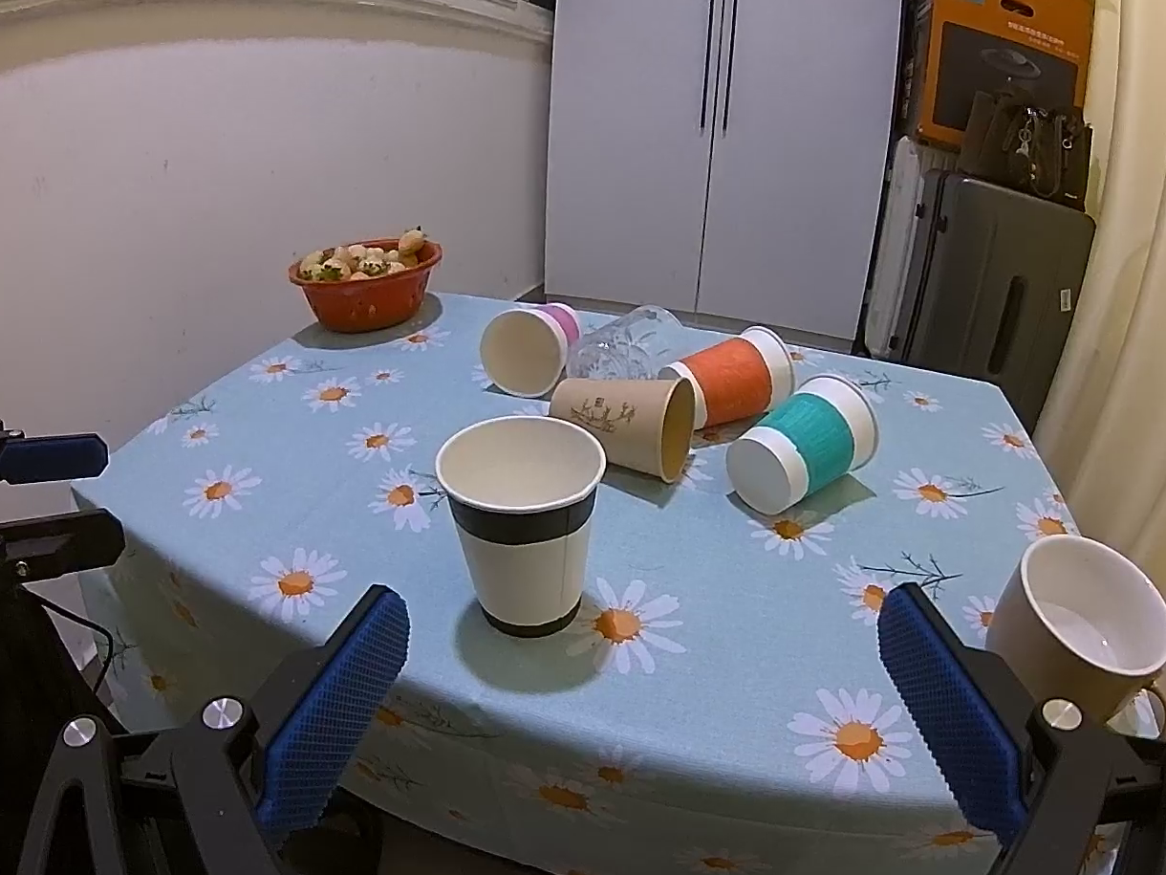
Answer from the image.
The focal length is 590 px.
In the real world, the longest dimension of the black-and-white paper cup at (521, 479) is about one hundred three millimetres.
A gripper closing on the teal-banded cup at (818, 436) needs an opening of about sixty millimetres.
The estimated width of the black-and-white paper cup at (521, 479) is sixty millimetres.
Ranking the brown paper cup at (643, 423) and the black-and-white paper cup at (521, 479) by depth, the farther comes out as the brown paper cup.
